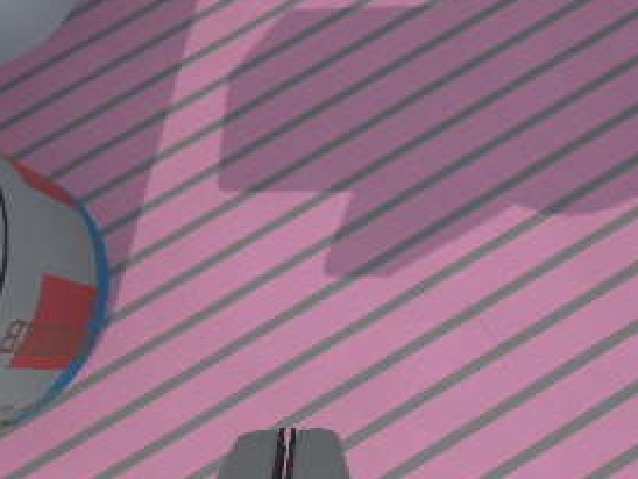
1. I'd like to know the distance between the surface at [282, 91] and the surface at [112, 447].
Around 9.9 centimeters.
2. i need the depth for the surface at [15, 396]
Around 14.8 centimeters.
3. At what distance from the camera does the surface at [282, 91] appear?
Around 17.9 centimeters.
4. The surface at [257, 282] and the surface at [352, 417]: distance?
Around 3.9 centimeters.
5. From this vantage point, how far off is the surface at [112, 447]?
Around 16.7 centimeters.
